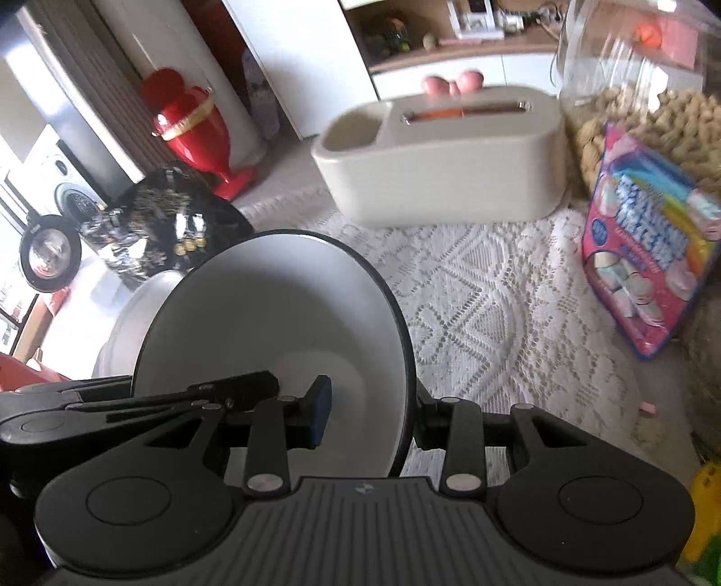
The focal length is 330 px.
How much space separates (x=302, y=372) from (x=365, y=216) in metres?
0.233

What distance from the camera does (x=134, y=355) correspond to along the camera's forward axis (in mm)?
321

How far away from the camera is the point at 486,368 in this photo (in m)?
0.235

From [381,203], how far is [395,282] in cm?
8.0

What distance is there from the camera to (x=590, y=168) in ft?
0.742

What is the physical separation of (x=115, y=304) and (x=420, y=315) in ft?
5.640

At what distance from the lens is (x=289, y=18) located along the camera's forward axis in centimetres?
99.5

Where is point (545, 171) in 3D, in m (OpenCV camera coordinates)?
(0.153, -0.111, 0.239)

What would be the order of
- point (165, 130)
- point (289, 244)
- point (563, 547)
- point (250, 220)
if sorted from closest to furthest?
point (563, 547) < point (289, 244) < point (250, 220) < point (165, 130)

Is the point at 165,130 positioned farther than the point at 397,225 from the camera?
Yes

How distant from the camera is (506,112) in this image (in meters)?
0.241

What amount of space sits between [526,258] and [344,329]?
21.0cm

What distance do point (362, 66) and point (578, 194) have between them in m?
1.307

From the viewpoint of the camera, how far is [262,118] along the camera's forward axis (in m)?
1.606

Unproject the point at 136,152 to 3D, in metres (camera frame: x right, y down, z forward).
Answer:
(-0.997, -0.661, 1.112)

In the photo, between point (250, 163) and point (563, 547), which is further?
point (250, 163)

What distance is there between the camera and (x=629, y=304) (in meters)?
0.205

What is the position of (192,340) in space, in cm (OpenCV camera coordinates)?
(-8.1, 1.7, 14.4)

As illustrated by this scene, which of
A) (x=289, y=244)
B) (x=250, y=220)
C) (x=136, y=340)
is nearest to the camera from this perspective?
(x=289, y=244)

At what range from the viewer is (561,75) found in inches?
8.67

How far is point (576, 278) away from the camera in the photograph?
9.43 inches

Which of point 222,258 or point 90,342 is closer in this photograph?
point 222,258

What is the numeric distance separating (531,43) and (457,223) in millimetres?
1383
